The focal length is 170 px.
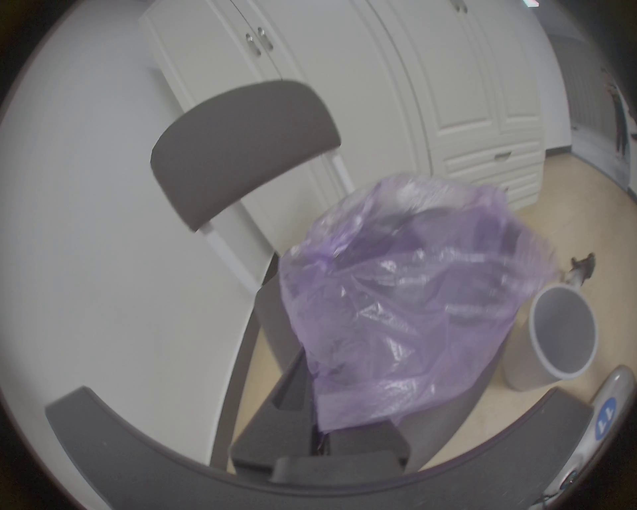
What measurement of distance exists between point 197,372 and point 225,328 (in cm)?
22.6

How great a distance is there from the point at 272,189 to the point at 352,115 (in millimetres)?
421

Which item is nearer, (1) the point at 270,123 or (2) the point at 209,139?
(2) the point at 209,139

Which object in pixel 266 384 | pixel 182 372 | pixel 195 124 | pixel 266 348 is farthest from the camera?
pixel 266 348

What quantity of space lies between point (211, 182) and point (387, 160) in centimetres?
60.0

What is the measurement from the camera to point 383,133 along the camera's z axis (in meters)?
0.513

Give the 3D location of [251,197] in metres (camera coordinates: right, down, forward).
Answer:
(-0.292, -0.258, 0.701)

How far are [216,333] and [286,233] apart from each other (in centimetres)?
55.1

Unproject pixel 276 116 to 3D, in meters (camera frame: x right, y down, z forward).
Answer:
(-0.084, -0.280, 0.278)

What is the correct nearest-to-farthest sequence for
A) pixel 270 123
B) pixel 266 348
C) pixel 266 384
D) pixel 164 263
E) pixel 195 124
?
pixel 195 124, pixel 270 123, pixel 164 263, pixel 266 384, pixel 266 348

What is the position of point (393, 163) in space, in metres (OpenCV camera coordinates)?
(0.291, -0.356, 0.579)

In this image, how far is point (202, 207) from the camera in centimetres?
25.6

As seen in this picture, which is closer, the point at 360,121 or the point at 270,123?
the point at 270,123

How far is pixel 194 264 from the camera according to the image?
0.631m

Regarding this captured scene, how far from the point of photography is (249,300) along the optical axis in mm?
868

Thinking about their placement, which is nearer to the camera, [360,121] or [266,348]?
[360,121]

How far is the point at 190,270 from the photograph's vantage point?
60.8cm

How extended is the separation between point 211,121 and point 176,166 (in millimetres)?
102

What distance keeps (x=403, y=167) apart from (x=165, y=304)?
1017 millimetres

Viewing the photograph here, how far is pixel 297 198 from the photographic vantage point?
2.299ft

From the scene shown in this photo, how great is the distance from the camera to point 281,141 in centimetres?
29.6

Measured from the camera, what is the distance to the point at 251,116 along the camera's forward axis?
0.840ft

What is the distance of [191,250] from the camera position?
2.083 feet
